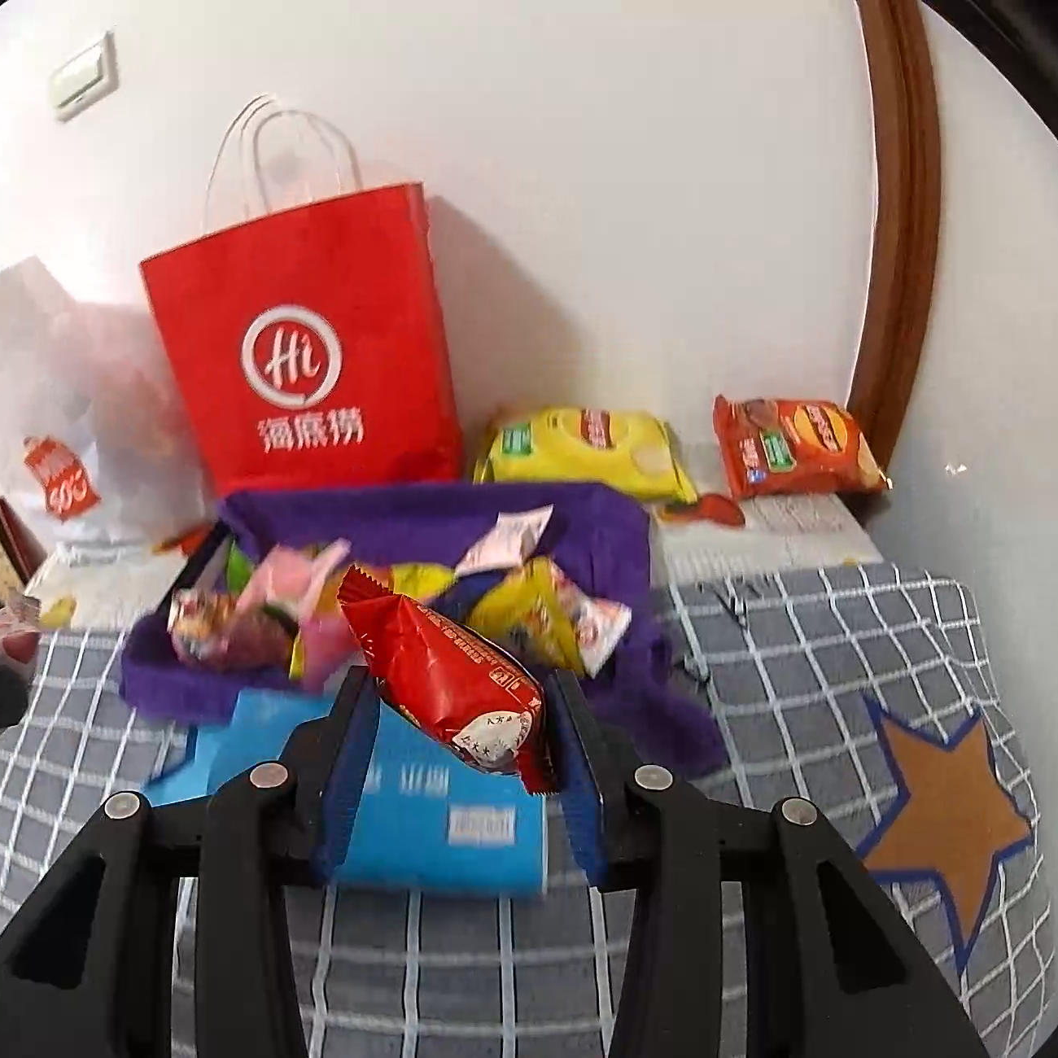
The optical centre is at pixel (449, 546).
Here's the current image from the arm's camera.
Please state where the red snack packet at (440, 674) is relative to the camera as three numbers (x, y, z) in millimetres, using axes x forward, y left, z up. (104, 5, -25)
What are the coordinates, in millimetres, of the blue tissue pack in a camera-centered frame with axes x forward, y left, z up? (176, 9, -105)
